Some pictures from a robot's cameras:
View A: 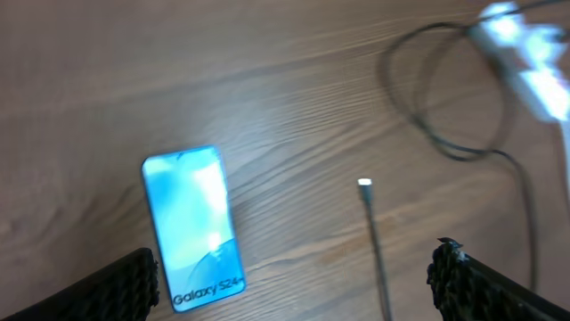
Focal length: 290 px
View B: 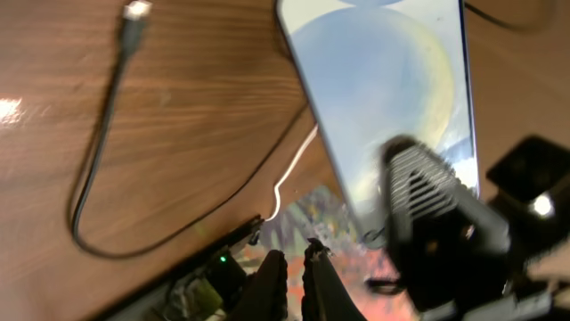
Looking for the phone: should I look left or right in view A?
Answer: left
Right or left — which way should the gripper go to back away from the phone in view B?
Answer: left
